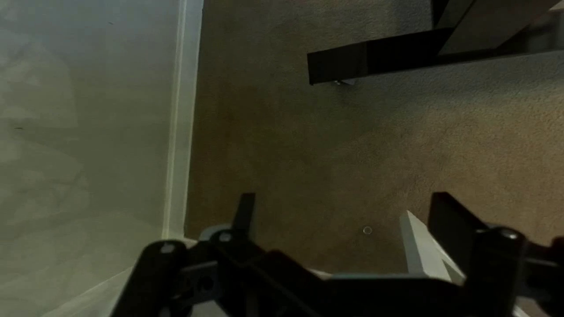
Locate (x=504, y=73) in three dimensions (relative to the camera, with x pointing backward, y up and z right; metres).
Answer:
(-0.728, 0.197, 0.495)

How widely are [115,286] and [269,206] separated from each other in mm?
422

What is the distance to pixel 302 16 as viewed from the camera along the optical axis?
2.783 ft

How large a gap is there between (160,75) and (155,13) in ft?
0.48

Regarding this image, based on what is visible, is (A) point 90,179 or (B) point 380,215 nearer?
(A) point 90,179

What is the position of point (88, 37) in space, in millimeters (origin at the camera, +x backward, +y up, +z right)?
(-625, 238, -379)

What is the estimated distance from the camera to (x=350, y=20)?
0.81 m

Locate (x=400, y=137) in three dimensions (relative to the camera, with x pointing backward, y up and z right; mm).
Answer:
(-809, 59, 290)

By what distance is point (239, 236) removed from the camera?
4.62 inches

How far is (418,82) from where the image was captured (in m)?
0.79

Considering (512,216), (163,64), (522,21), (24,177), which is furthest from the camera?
(163,64)

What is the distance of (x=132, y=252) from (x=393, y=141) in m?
0.73

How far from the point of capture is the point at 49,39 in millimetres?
554

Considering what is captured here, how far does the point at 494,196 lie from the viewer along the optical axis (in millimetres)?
759

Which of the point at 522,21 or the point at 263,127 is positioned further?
the point at 263,127

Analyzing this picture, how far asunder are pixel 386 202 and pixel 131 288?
2.631ft

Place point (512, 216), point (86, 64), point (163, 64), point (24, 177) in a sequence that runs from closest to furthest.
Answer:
point (24, 177), point (86, 64), point (512, 216), point (163, 64)

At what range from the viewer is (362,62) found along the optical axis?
0.70 meters

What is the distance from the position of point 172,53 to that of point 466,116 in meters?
0.76

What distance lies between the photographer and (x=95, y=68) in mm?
650

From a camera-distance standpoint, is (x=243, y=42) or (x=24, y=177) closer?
(x=24, y=177)

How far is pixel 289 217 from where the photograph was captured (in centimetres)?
90.7

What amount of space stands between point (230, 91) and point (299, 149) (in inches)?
10.28
